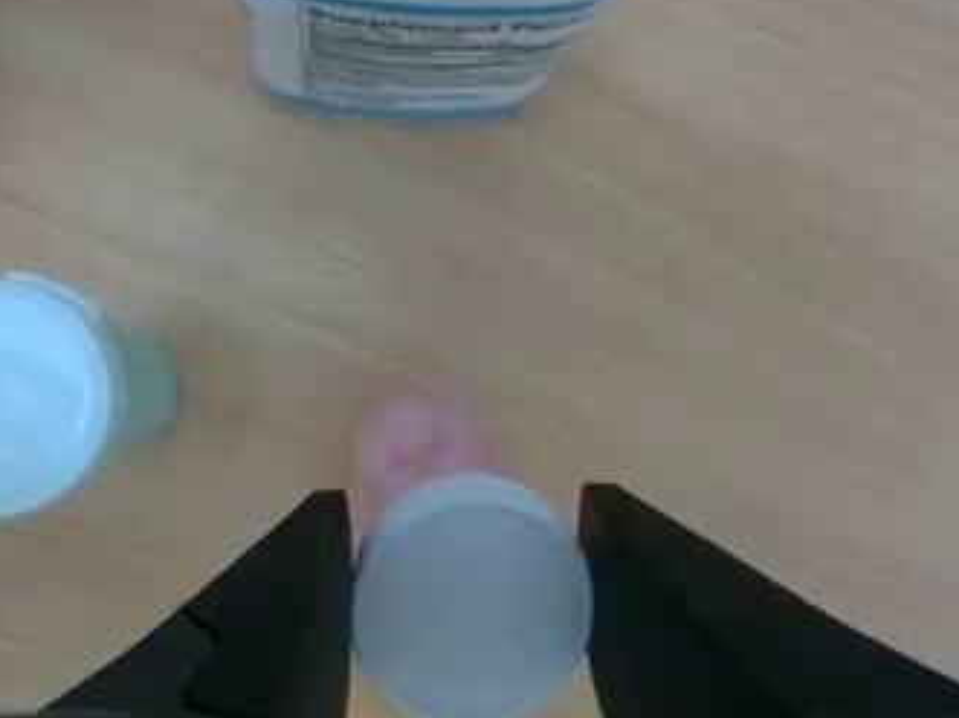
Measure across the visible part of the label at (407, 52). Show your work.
Real span ≈ 4.2 cm
Edges: (257, 42), (549, 63)
Apparent span = √((549 - 257)² + (63 - 42)²) = 293 px
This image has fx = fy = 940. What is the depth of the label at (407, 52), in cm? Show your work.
Depth = focal length × real span / apparent span = 940 × 4.2 / 293 = 13.5 cm
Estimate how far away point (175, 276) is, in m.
0.163
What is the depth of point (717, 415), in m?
0.168
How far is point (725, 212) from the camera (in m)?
0.168
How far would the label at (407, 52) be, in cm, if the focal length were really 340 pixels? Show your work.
Depth = focal length × real span / apparent span = 340 × 4.2 / 293 = 4.9 cm
